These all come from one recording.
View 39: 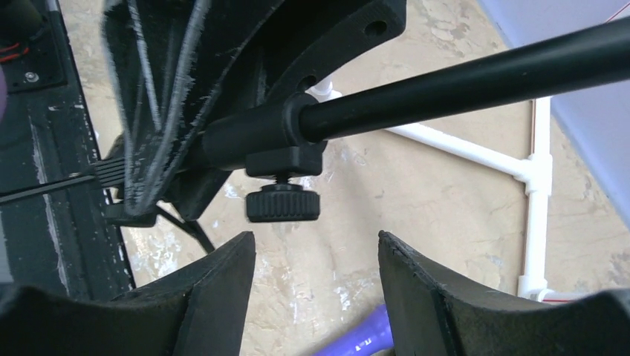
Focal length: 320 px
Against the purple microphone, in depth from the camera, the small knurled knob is closer.
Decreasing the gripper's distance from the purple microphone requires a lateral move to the right.
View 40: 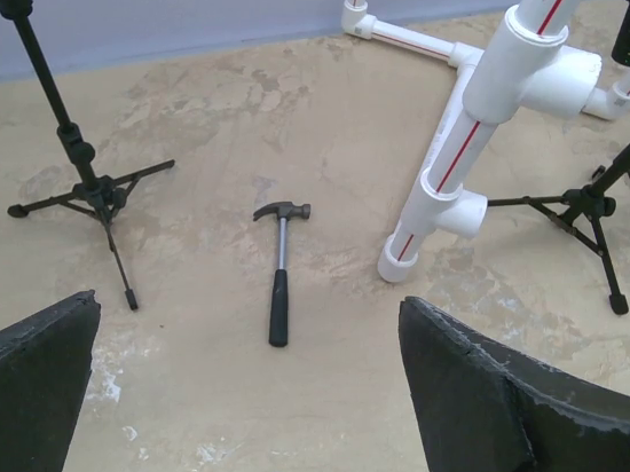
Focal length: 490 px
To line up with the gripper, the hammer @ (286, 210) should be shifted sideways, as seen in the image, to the left.
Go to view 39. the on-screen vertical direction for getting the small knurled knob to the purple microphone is down
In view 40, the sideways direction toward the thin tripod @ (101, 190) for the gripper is left.
